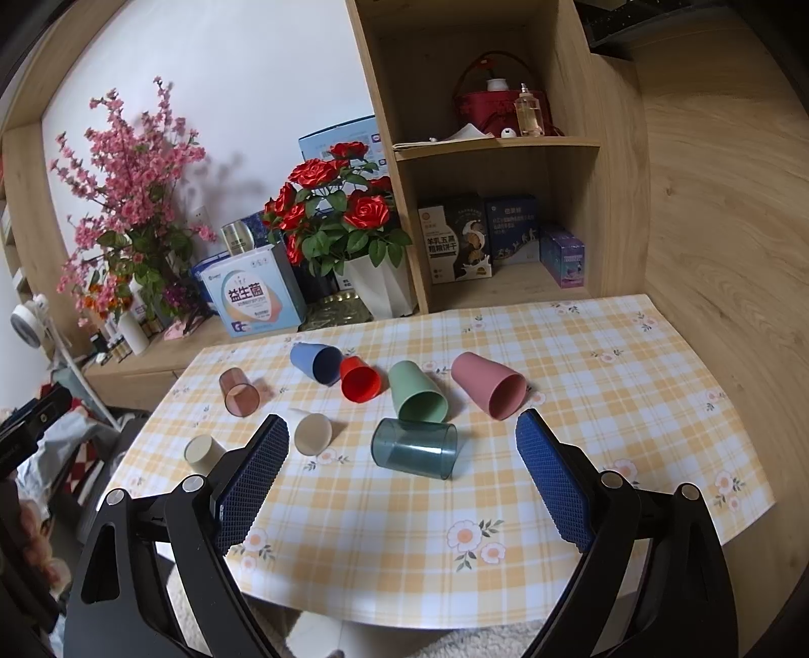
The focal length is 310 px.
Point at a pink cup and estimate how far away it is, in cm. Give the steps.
Pixel: (488, 385)
Endpoints: (472, 399), (505, 365)
Size in pixels = √((505 - 472)² + (399 - 365)²) = 47 px
Actual size ≈ 6.4 cm
Depth = focal length · actual size / size in pixels = 310 · 6.4 / 47 = 42.2 cm
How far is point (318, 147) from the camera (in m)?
0.748
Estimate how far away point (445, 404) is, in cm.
42.2
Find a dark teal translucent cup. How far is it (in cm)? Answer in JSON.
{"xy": [415, 447], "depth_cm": 33.7}
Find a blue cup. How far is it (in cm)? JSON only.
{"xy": [316, 362], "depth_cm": 54.9}
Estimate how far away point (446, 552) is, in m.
0.276
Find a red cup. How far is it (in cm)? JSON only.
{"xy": [359, 380], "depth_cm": 51.2}
